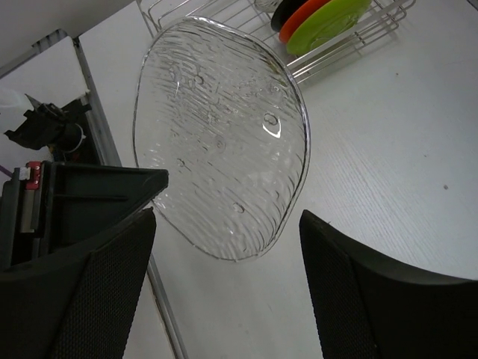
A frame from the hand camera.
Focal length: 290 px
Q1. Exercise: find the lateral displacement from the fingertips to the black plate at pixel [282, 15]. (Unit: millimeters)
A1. Right by 73 millimeters

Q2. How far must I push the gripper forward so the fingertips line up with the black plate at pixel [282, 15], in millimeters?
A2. ~420 millimeters

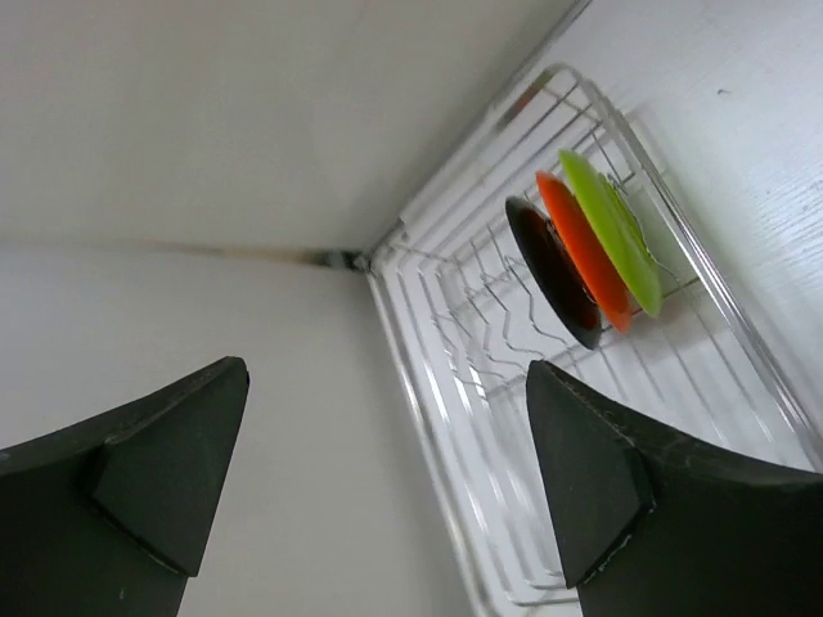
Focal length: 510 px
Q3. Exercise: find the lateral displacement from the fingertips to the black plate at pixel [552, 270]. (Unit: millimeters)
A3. Right by 116 millimeters

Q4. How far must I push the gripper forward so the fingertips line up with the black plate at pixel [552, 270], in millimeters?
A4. ~183 millimeters

